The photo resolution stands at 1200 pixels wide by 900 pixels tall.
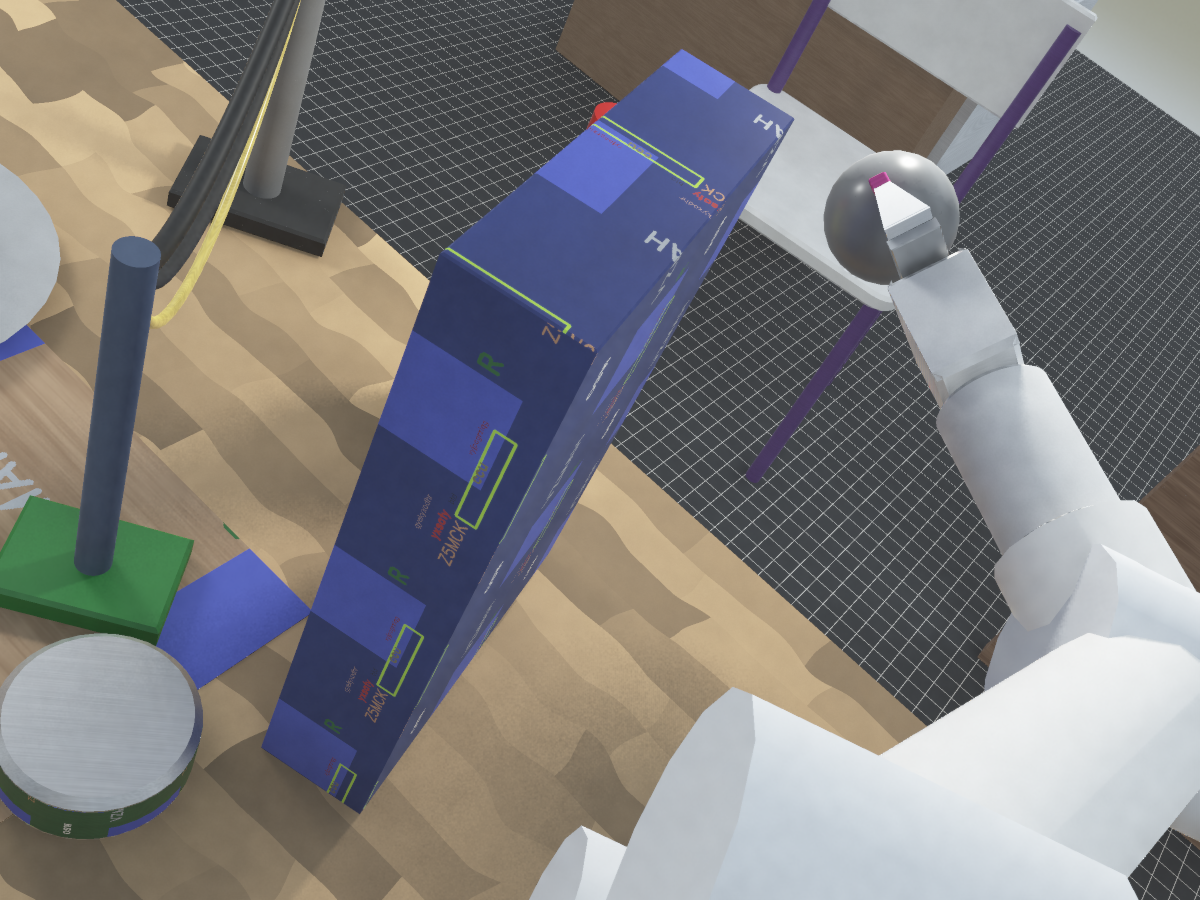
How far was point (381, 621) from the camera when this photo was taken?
1.583 ft

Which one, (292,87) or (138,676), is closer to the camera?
(138,676)

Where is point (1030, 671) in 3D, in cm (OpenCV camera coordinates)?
(14.0, 7.2, 39.8)

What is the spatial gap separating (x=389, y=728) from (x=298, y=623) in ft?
0.421

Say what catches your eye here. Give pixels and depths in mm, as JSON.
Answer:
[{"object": "can", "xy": [96, 735], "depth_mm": 516}]

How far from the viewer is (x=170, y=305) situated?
58.8 centimetres

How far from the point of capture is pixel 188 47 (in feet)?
8.038

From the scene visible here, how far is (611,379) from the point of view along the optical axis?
0.451 m

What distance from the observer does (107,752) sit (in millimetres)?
513

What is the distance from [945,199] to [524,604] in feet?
1.019

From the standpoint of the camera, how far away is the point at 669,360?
2.358 m

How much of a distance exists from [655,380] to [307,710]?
179.3cm

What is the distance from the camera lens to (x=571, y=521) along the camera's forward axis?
746mm

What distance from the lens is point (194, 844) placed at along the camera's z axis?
0.537m

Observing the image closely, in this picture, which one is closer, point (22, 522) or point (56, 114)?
point (22, 522)

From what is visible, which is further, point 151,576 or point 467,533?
point 151,576

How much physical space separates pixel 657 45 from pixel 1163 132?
88.17 inches

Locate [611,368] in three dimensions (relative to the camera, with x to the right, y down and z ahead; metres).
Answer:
(0.004, -0.028, 0.428)
